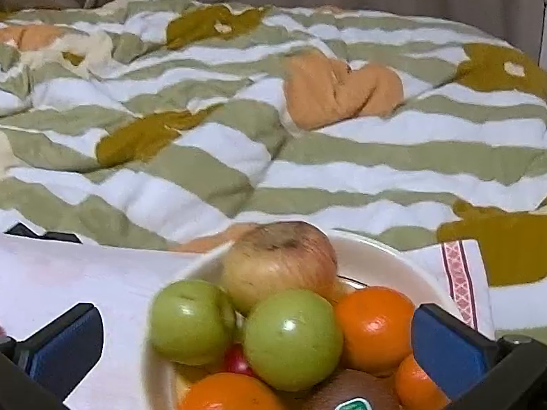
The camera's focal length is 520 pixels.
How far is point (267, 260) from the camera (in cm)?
30.6
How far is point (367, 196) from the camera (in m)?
0.696
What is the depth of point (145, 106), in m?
0.931
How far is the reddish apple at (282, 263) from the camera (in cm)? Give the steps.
Actual size ≈ 7.1 cm
Opposite edges: (221, 274), (335, 255)
Size in the image = √((335 − 221)² + (274 − 255)²) = 116 px
Distance = focal length × actual size / size in the image = 520 × 7.1 / 116 = 31.8 cm
